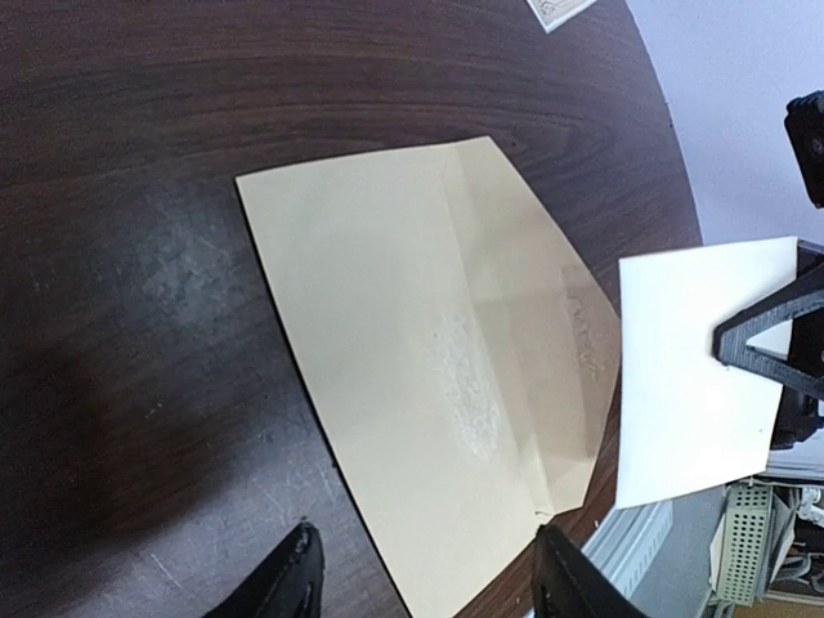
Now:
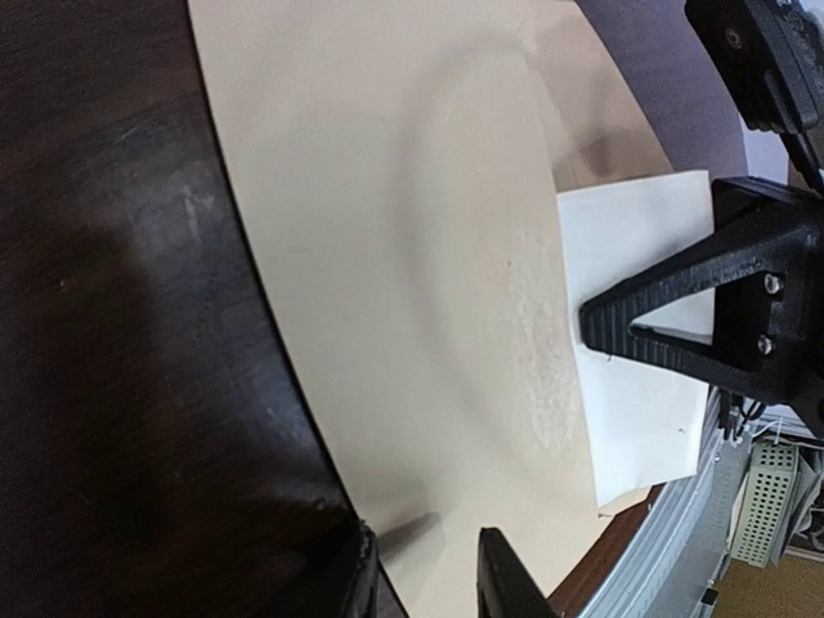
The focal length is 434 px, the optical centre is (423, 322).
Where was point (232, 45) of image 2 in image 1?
[296, 207]
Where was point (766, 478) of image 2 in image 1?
[743, 518]
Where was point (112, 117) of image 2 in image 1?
[238, 246]
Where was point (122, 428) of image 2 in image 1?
[238, 404]
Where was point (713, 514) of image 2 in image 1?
[683, 548]
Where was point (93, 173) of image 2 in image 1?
[230, 274]
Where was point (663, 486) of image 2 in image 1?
[611, 507]
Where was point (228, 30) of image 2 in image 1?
[293, 198]
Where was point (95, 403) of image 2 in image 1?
[225, 390]
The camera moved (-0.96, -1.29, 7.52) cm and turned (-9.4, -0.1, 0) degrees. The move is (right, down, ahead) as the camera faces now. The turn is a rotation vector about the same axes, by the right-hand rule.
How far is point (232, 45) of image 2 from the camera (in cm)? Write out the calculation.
Match in image 1: (296, 207)
Lens distortion: too large to triangulate
Estimated depth ≈ 6.5 cm
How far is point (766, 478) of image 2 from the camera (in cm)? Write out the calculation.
Match in image 1: (743, 518)
Lens distortion: too large to triangulate
Estimated depth ≈ 52.4 cm
